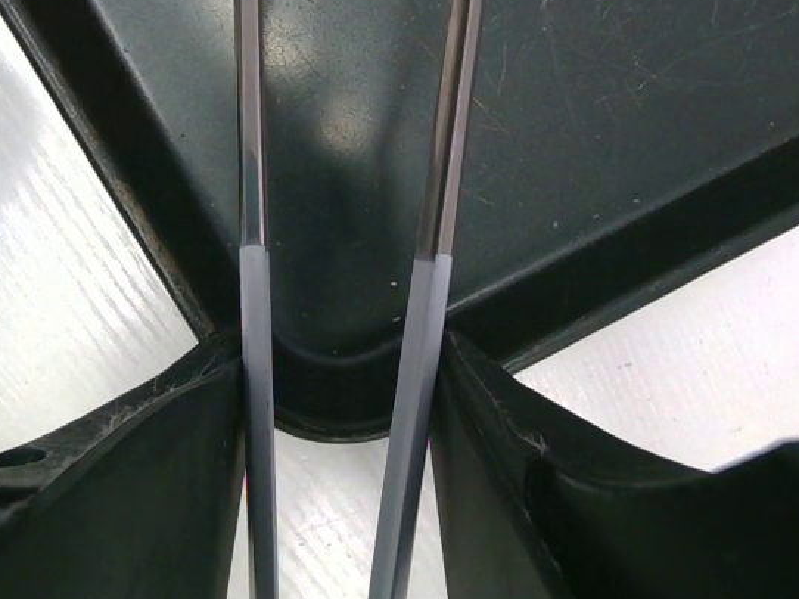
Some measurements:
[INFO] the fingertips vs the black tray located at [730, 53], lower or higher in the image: Lower.
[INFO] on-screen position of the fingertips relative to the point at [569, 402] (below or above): Above.
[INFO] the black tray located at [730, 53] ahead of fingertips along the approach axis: 8.5 centimeters.
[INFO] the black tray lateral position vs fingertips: 11.5 centimeters to the right.
